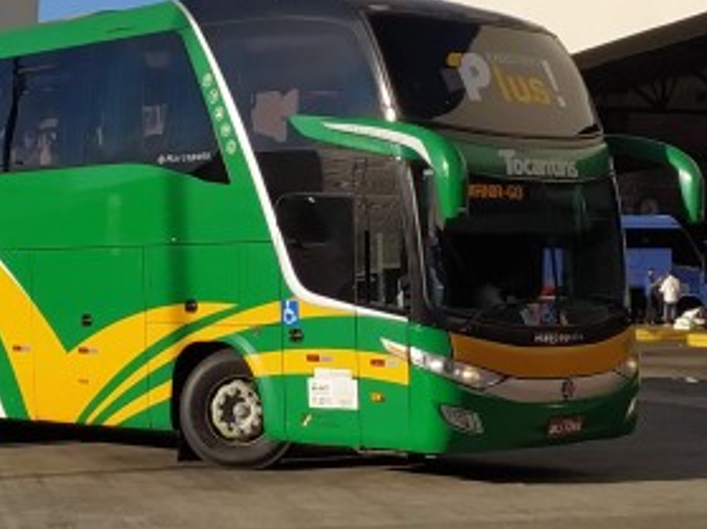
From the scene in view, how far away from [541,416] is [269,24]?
3.69 meters

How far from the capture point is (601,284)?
37.3ft

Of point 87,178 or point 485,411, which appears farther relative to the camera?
point 87,178

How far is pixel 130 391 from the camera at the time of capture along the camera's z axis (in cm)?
1246

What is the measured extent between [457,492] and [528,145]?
2.65m

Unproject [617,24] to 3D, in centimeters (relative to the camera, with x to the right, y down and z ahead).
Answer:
(480, -440, 2694)

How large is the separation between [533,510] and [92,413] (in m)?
4.35

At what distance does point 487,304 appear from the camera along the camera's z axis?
35.2ft

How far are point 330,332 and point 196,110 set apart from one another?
221 cm

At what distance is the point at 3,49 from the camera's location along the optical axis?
13.5m

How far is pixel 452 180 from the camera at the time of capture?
9.91m

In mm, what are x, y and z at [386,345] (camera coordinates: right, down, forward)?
(237, 587, 10713)

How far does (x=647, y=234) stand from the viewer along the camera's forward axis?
44809 millimetres

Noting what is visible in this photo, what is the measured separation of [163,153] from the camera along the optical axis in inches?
475

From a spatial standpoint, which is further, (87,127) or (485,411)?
(87,127)

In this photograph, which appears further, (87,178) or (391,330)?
(87,178)

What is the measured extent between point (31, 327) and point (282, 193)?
3.32 meters

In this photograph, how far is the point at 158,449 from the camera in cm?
1371

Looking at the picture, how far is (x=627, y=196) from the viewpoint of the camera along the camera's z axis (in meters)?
53.7

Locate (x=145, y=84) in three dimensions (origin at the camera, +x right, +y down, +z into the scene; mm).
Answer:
(-1742, -1509, 12223)

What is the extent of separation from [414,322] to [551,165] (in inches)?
65.9
